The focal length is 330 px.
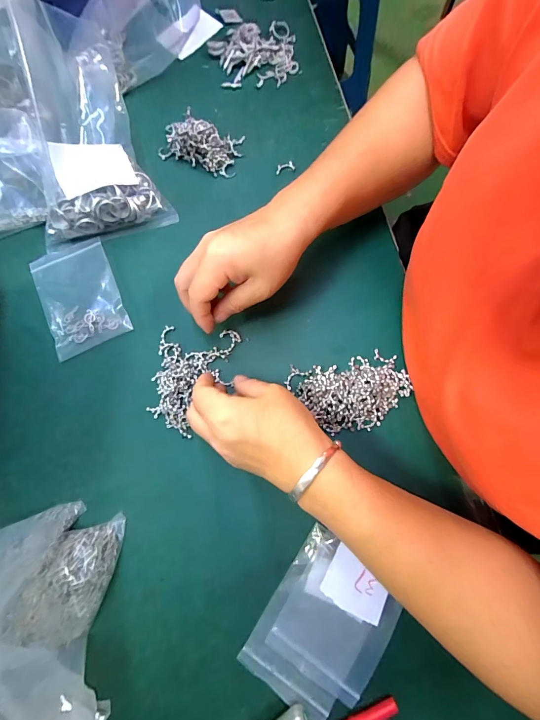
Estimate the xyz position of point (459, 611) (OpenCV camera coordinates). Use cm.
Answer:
(10.9, 14.5, 18.7)

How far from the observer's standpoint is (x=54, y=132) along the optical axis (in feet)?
1.37

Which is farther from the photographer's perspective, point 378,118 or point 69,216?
point 69,216

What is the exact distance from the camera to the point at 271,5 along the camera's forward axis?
16.76 inches

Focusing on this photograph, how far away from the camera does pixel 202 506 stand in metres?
0.30

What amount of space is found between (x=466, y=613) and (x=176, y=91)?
22.64 inches

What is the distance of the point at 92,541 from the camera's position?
27.8cm

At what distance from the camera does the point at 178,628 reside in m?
0.28

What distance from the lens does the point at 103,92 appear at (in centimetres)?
31.7

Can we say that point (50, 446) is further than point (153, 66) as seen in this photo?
No

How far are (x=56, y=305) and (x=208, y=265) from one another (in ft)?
0.67

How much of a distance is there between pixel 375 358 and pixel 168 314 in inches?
8.51

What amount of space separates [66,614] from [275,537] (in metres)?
0.18

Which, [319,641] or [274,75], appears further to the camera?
[274,75]

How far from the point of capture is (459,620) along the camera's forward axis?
18.7 cm

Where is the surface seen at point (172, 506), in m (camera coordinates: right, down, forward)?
(-0.090, 0.135, 0.300)

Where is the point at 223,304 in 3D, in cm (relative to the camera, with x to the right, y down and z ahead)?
(-4.1, -4.9, 28.7)

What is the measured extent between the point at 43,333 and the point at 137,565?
0.25m

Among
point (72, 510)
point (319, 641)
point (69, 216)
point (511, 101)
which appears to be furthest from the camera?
point (69, 216)

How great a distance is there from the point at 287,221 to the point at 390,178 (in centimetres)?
10.8

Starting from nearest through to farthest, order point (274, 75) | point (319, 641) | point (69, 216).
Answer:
1. point (319, 641)
2. point (69, 216)
3. point (274, 75)

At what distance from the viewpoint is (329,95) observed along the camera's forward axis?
39.9 centimetres

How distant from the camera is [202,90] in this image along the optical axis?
403mm
